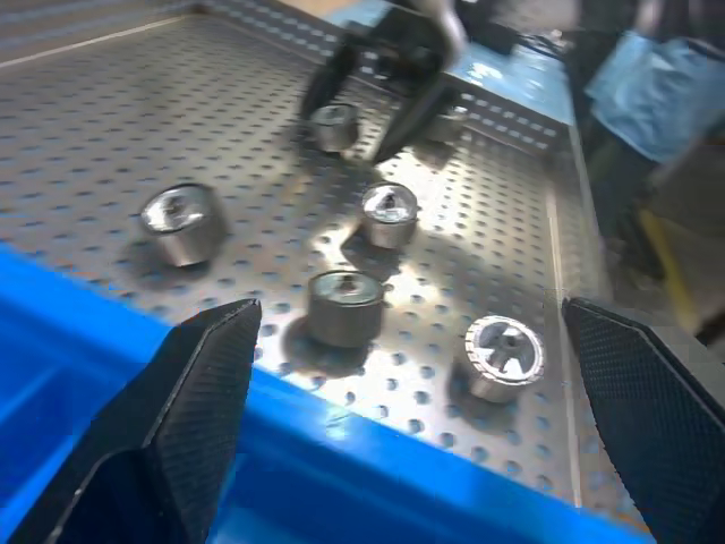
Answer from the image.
1. Is the separation between the spot at pixel (235,280) and the camera under 50 cm? True or false?
True.
2. please estimate depth for the spot at pixel (209,279)
Answer in centimetres.
About 21.1 cm.
3. Check if the spot at pixel (611,320) is closer to camera than the spot at pixel (526,162). True or false?
True.
4. How far away does the spot at pixel (665,341) sit from the point where this was shot, in centimetres?
About 7.2 cm.
5. How far is the spot at pixel (545,132) from me, looking through this camera, in centimetres?
About 44.2 cm.
6. How far does the spot at pixel (232,520) lie from the point of view of this shot, in centimetres?
About 13.2 cm.
7. How distant is the spot at pixel (665,341) from the spot at pixel (545,132), in centimetres?
About 42.3 cm.
